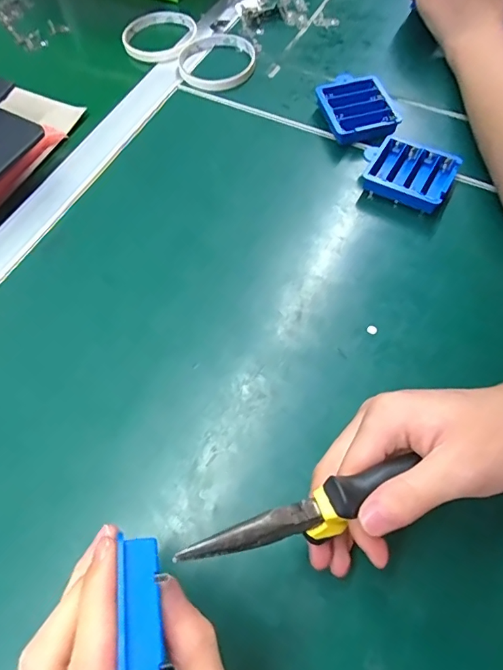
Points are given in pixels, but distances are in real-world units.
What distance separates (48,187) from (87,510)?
0.287m

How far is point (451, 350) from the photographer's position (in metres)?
0.341

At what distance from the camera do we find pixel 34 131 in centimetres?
40.0

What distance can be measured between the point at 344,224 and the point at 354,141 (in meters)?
0.092

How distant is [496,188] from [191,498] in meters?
0.357

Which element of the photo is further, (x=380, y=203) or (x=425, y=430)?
(x=380, y=203)

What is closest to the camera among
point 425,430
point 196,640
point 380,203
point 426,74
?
point 196,640

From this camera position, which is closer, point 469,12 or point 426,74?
point 469,12

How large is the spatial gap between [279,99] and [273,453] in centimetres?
35.8

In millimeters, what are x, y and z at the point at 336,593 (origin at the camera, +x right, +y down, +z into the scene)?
(50, 152, 266)

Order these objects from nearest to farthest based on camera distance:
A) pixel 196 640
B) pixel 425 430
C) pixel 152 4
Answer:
1. pixel 196 640
2. pixel 425 430
3. pixel 152 4

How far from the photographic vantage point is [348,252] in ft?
1.241

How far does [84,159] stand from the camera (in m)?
0.416

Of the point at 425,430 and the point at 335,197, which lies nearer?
the point at 425,430

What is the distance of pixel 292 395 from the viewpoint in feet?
1.062

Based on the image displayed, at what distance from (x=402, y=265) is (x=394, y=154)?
0.120 m

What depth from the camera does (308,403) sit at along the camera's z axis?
1.049 ft

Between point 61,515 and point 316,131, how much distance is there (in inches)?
15.66

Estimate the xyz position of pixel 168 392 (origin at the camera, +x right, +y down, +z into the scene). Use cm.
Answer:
(-6.1, 4.2, 33.2)

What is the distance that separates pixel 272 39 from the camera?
499 mm

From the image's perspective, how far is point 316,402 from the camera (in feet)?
1.049

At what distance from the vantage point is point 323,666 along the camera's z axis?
25.1 cm

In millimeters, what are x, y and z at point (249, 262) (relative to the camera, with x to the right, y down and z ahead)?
(-2, -61, 379)
